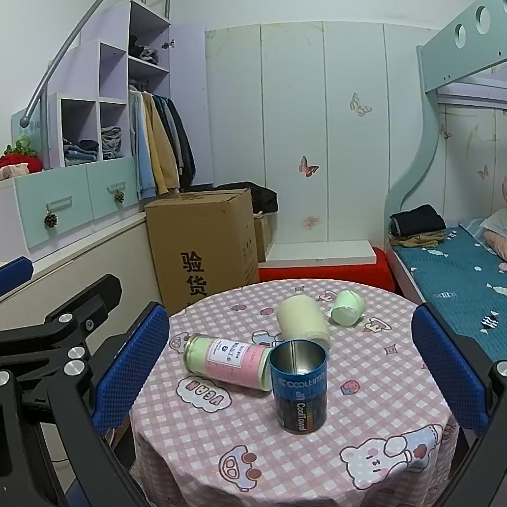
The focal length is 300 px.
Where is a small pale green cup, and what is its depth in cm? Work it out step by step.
Pixel: (348, 306)
Edge pixels: (339, 325), (356, 292)
Size in the image = sqrt((356 - 339)^2 + (325 - 292)^2) = 37 px
Actual size: about 7.0 cm
Depth = focal length * actual size / size in the image = 300 * 7.0 / 37 = 56.8 cm
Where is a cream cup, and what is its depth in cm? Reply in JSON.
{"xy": [304, 321], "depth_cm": 46.0}
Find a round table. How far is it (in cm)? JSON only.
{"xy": [240, 436], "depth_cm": 30.9}
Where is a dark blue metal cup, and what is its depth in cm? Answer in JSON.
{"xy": [299, 385], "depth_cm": 29.0}
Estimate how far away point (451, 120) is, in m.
1.712
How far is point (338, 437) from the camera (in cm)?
30.0
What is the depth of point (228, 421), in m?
0.336
